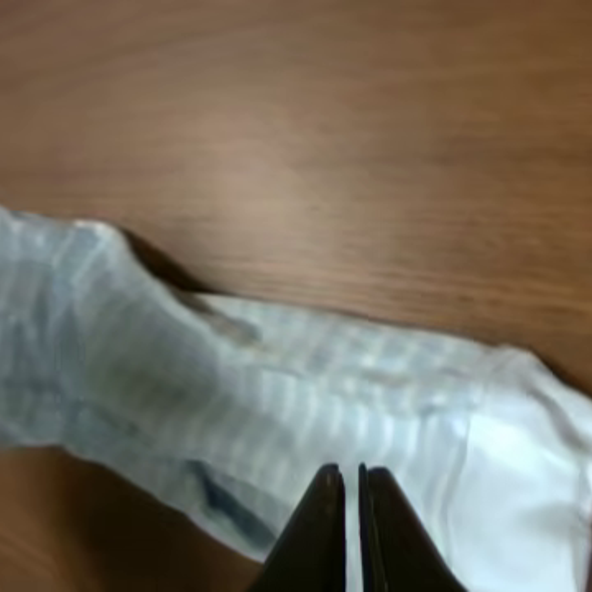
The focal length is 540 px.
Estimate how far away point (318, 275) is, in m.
0.201
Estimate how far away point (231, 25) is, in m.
0.227
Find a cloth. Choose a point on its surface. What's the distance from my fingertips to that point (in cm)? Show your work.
Where the fingertips would meet: pixel (362, 490), depth ≈ 9.5 cm
Cloth: pixel (33, 347), depth ≈ 24.2 cm
Forward = object depth - fingertip depth = 24.2 - 9.5 = 14.7 cm
Right of the fingertips ≈ -15.0 cm
Down from the fingertips ≈ -1.0 cm
Total distance = sqrt(forward^2 + right^2 + down^2) = sqrt(14.7^2 + (-15.0)^2 + (-1.0)^2) = 21.0 cm
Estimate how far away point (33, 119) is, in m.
0.286
